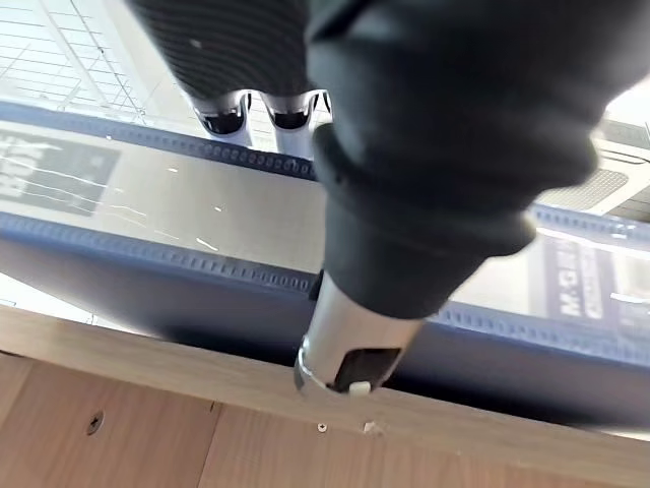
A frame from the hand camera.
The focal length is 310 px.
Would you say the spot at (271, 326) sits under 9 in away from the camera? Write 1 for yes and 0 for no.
1
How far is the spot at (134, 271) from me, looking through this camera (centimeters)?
10.9 cm
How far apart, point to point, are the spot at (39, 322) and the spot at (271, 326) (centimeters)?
12.3 cm
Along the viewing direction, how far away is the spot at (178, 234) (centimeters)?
10.6 cm
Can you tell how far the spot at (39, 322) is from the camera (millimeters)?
152 mm
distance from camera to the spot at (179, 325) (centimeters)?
15.6 cm
